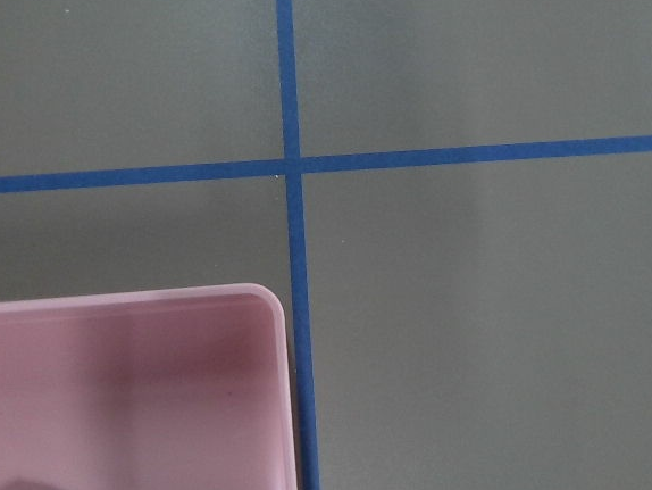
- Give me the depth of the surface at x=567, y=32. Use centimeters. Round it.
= 33
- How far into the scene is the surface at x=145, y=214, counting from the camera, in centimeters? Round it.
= 33
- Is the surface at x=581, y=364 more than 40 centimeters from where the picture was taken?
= no
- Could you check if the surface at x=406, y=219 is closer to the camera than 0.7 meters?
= yes
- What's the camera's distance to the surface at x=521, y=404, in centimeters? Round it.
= 32
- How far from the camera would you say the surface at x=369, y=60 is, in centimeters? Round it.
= 33
